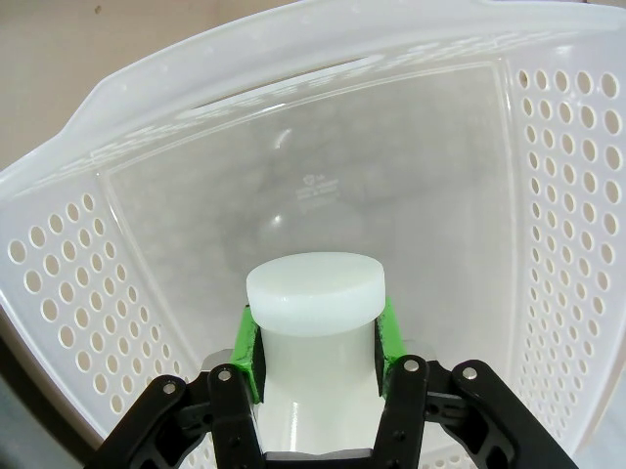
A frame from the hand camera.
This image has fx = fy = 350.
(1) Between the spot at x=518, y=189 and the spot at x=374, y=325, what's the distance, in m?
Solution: 0.097m
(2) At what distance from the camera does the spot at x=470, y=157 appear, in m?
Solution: 0.145m
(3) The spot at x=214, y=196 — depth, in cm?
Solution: 14.8cm
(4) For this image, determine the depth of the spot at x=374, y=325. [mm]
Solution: 129mm
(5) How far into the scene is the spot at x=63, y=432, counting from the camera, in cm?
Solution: 20.4cm
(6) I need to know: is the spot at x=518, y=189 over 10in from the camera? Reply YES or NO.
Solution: NO
